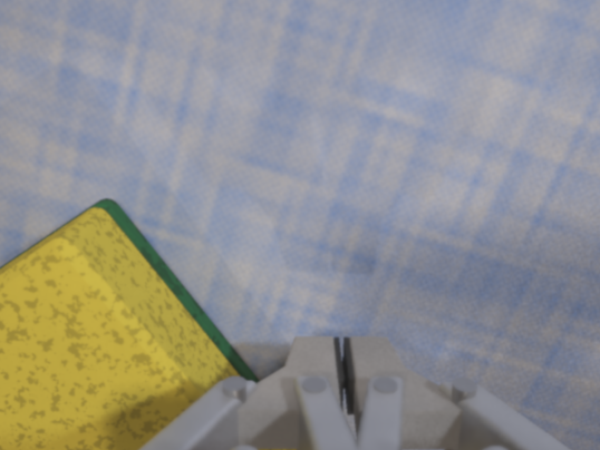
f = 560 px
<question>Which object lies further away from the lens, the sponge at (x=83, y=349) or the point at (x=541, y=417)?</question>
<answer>the point at (x=541, y=417)</answer>
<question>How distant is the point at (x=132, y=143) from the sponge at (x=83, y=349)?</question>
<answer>4.7 centimeters</answer>
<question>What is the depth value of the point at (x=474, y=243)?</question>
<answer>13.6 centimeters</answer>
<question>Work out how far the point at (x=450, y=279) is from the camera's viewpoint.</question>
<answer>14.0 centimeters</answer>
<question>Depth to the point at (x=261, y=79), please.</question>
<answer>12.4 centimeters</answer>
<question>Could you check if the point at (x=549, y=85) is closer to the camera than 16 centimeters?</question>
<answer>yep</answer>
